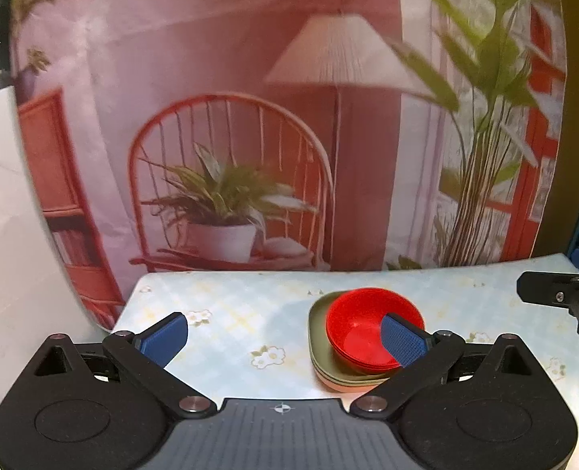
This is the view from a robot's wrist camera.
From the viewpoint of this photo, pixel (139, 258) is 0.595 m away.
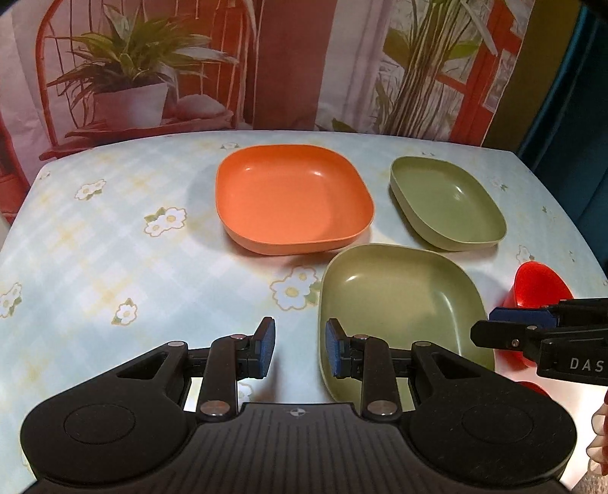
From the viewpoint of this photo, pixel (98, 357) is 0.154 m away.
